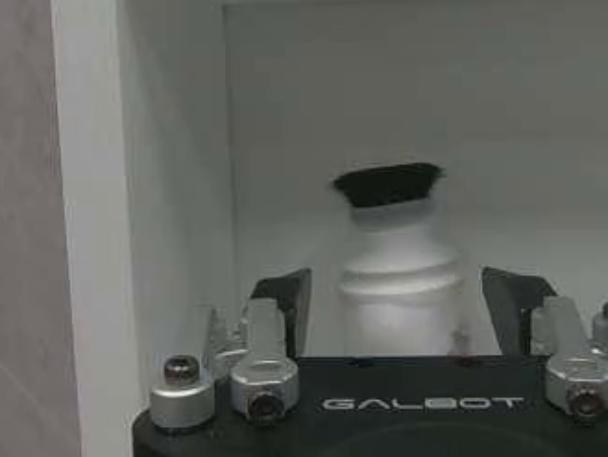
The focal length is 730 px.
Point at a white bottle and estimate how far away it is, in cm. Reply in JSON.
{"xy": [396, 272], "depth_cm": 20.3}
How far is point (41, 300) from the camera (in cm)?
29.5
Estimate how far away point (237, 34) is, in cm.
26.4
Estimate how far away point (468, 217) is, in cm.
26.5
